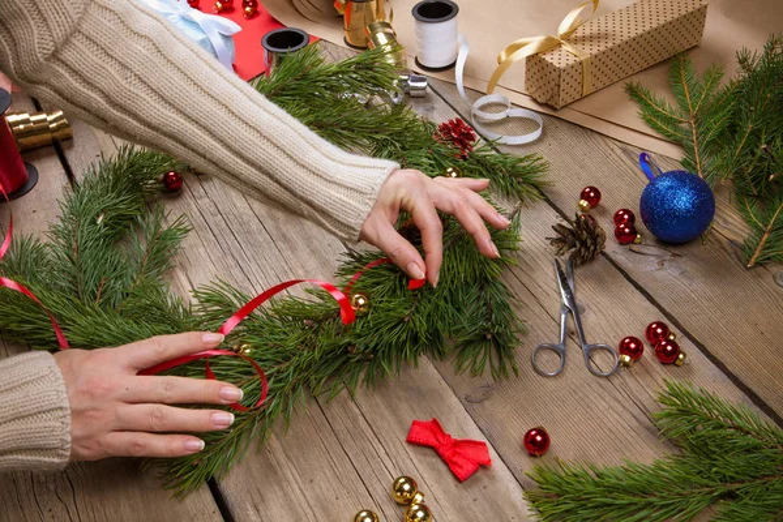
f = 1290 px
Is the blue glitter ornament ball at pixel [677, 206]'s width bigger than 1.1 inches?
yes
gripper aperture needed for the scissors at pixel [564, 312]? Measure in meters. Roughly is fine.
About 0.06 meters.
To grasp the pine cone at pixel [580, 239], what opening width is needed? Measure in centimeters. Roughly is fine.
Close to 4 centimeters.
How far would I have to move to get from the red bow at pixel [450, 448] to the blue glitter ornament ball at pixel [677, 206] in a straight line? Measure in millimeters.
Looks like 302 millimeters.
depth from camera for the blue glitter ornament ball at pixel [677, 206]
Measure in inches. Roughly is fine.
It's about 44 inches away.
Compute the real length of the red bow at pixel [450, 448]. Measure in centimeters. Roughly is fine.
That's around 7 centimeters.
